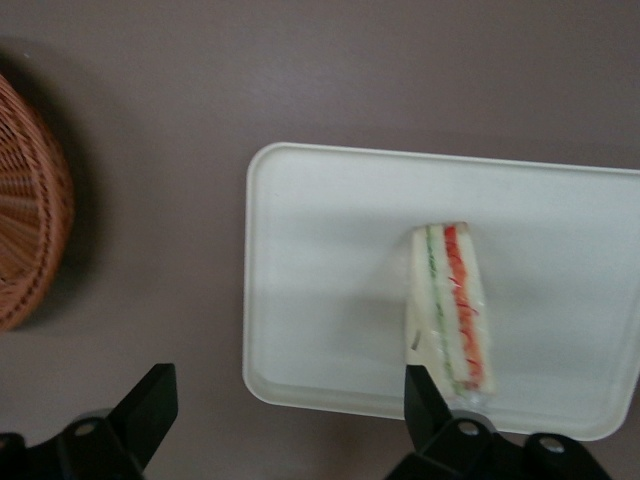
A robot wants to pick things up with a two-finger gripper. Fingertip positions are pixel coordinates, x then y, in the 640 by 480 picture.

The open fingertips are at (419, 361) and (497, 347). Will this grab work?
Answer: Yes

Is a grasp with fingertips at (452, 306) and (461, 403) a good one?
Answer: No

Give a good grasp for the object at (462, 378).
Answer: [[415, 362], [503, 330]]

